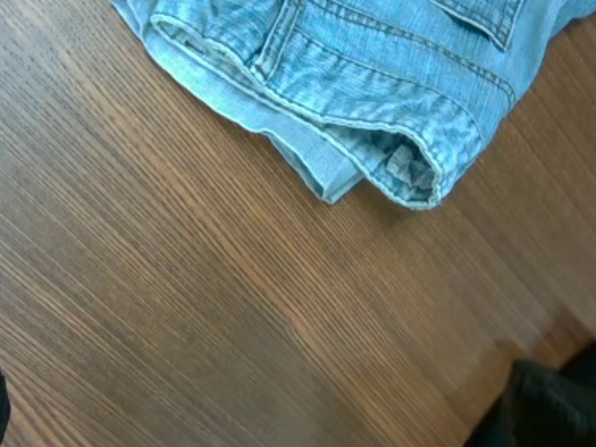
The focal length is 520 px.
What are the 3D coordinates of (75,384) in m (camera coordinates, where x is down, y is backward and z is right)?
(0.087, -0.271, -0.120)

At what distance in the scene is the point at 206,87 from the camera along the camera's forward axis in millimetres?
263

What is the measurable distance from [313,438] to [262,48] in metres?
0.23

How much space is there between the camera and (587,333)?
0.39m

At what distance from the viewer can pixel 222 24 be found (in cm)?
23.9

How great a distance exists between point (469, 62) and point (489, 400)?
226 mm

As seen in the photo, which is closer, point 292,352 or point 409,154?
point 409,154

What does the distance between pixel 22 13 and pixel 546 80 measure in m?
0.33

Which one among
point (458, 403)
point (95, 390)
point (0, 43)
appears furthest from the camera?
point (458, 403)

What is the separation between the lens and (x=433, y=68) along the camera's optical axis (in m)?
0.27

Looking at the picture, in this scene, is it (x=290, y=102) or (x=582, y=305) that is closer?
(x=290, y=102)

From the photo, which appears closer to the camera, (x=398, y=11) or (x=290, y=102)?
(x=290, y=102)

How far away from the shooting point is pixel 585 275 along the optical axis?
38.3 centimetres

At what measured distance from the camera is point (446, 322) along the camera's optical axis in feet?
1.14

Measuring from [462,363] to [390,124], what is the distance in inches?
7.50

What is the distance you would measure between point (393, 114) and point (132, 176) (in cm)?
13.9

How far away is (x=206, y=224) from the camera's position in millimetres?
287

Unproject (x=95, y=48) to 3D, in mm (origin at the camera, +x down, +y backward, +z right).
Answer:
(-92, -258, -106)

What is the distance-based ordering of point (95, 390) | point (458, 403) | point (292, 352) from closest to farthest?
point (95, 390)
point (292, 352)
point (458, 403)

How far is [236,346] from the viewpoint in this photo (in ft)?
0.98

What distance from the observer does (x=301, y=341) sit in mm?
314

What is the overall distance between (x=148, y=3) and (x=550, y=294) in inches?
12.69

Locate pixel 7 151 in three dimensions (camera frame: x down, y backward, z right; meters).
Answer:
(-0.037, -0.249, -0.148)
